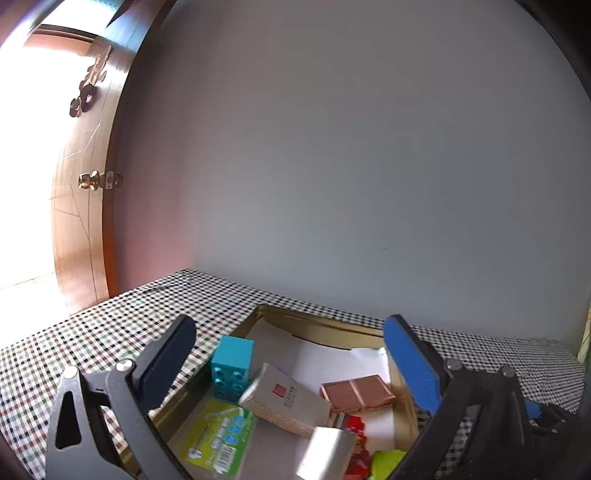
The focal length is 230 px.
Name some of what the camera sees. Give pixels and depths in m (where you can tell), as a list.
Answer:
- white carton (286,404): 0.153 m
- gold tin box (317,322): 0.306 m
- teal brick (232,363): 0.167 m
- brass knob (88,181)
- green packet (214,435): 0.121 m
- copper bar (356,393): 0.195 m

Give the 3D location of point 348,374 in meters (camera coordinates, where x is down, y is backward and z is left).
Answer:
(0.157, -0.249, -0.075)

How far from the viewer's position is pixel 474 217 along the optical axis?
33.8 centimetres

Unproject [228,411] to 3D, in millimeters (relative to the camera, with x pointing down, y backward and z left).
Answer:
(135, -149, 52)

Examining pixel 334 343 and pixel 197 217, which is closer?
pixel 334 343

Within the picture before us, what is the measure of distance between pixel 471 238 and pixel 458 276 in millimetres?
82

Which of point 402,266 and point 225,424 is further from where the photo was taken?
point 402,266

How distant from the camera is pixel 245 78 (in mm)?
439

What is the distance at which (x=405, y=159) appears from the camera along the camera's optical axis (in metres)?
0.37

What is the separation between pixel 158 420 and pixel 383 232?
1.446 ft

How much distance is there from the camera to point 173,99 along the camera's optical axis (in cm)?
51.5

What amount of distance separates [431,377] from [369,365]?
9.36 inches

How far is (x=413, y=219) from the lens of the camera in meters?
0.39

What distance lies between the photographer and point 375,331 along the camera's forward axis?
0.28m

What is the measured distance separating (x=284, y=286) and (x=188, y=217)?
313mm

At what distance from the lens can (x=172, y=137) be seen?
0.54 m

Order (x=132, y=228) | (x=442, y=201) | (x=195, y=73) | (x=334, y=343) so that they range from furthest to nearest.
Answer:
(x=132, y=228), (x=195, y=73), (x=442, y=201), (x=334, y=343)

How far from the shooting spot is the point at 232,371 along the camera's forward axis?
0.17 meters
